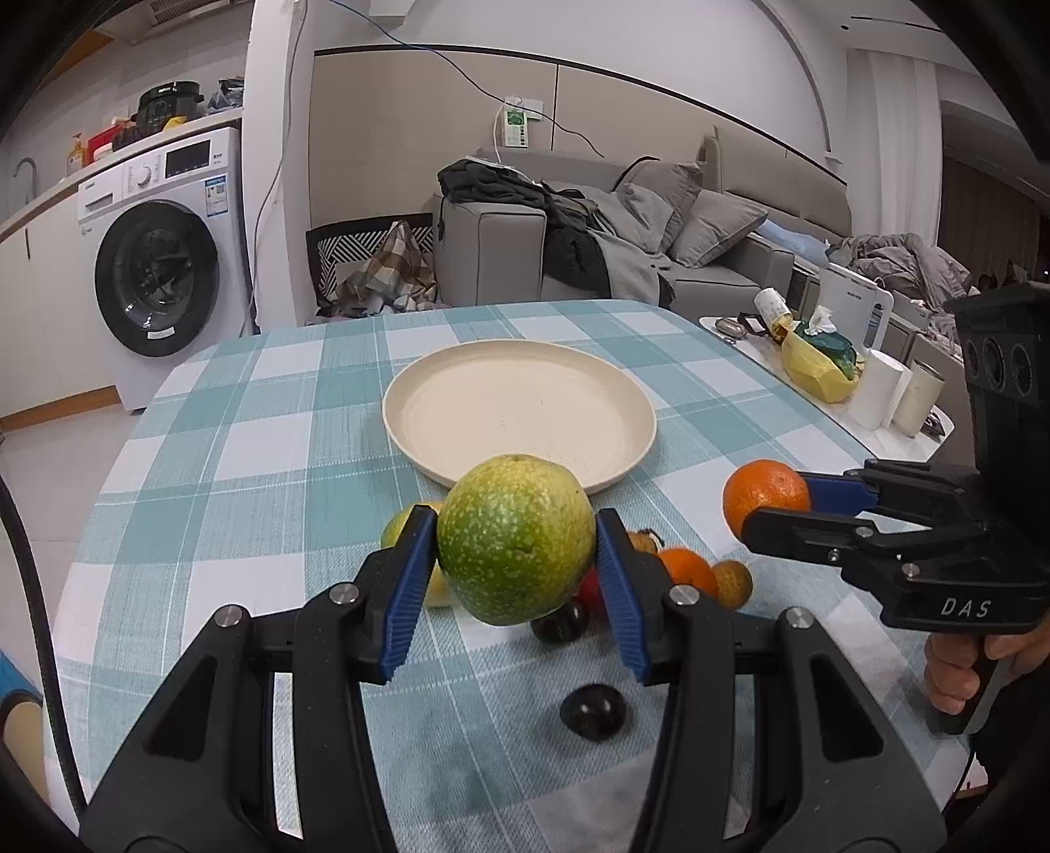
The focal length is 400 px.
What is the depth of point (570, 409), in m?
0.322
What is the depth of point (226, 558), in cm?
17.7
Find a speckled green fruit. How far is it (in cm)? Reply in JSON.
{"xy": [516, 525], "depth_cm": 9.8}
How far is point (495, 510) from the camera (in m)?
0.101
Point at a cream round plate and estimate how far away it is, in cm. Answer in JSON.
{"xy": [468, 404], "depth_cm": 31.8}
